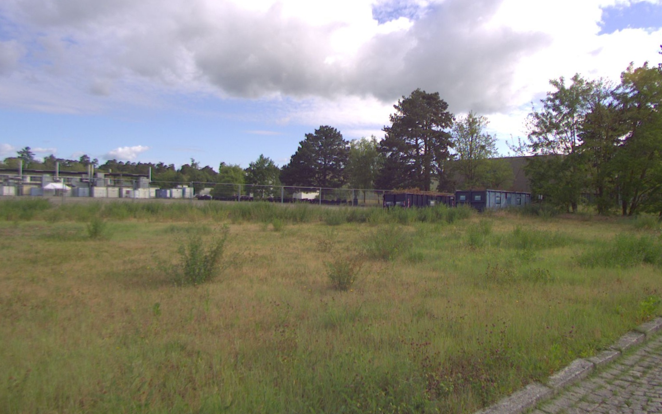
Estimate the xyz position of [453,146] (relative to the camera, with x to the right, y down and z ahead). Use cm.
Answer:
(2019, -956, 7129)

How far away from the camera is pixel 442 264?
8946 millimetres

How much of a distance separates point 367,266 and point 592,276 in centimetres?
409

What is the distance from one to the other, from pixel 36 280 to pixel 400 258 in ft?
22.1

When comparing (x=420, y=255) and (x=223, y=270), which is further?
(x=420, y=255)

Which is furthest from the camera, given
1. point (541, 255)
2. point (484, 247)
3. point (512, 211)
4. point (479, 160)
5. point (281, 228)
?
point (479, 160)

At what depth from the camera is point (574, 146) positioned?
28.8 meters

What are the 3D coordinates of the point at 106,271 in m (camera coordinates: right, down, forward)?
(-4.01, 1.11, 8.04)

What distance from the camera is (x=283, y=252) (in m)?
10.6

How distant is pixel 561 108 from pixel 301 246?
1046 inches

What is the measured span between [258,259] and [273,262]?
0.54 metres

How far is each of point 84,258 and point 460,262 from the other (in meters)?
7.95

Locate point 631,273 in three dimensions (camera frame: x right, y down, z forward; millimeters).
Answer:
(5539, 1182, 7930)

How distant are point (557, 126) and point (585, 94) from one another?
8.50ft

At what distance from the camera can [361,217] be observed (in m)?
20.3

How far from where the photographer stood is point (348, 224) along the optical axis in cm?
1769

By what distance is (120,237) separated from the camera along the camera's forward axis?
43.4 ft

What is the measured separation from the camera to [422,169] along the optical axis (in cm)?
6508

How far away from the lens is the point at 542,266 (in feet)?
27.2

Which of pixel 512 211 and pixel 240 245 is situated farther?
pixel 512 211

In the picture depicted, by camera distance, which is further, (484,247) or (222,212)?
(222,212)

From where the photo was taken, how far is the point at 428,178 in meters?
66.5

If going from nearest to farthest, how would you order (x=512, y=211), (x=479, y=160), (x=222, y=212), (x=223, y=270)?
(x=223, y=270) → (x=222, y=212) → (x=512, y=211) → (x=479, y=160)
